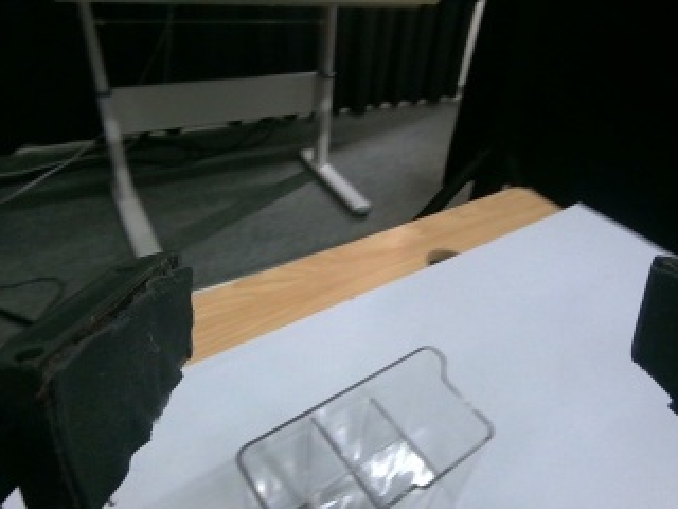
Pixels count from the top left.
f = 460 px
Prompt: Can you tell how far the organizer at column 365, row 446 is from the camera?
Options: 0.500 m | 0.273 m
Response: 0.273 m

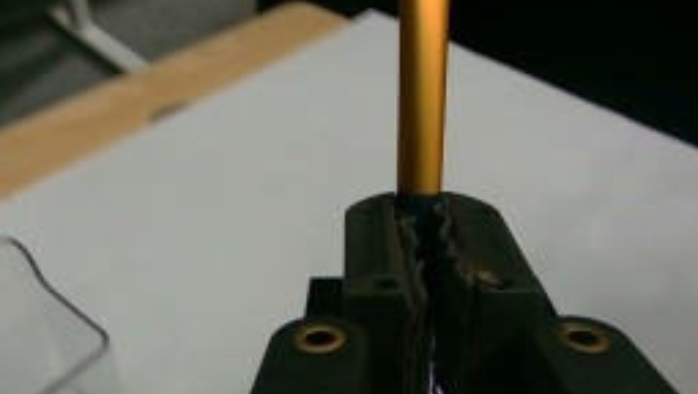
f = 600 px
Prompt: Can you tell how far the makeup brush at column 420, row 64 is from the camera?
Options: 0.085 m | 0.179 m | 0.041 m | 0.375 m
Response: 0.085 m

